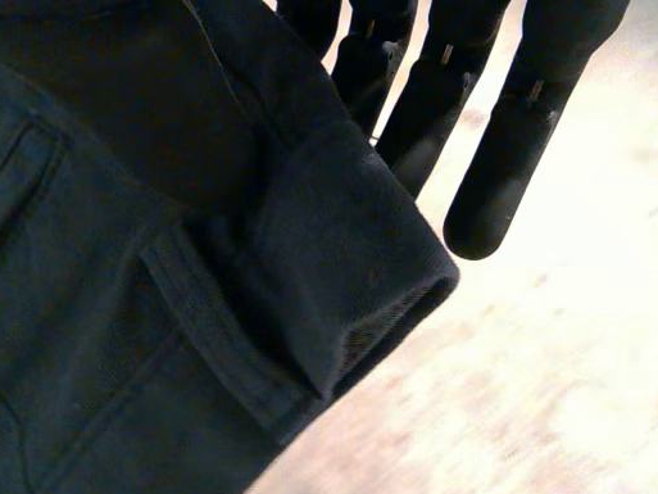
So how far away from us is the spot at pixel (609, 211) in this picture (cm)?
I'd estimate 67.5 cm.
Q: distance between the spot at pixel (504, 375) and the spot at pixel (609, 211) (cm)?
I get 28.1 cm.
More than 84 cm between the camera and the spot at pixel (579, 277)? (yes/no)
no
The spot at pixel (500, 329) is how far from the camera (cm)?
Depth: 59.4 cm.
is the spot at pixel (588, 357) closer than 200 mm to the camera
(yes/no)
no
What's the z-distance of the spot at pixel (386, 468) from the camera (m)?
About 0.515 m from the camera.
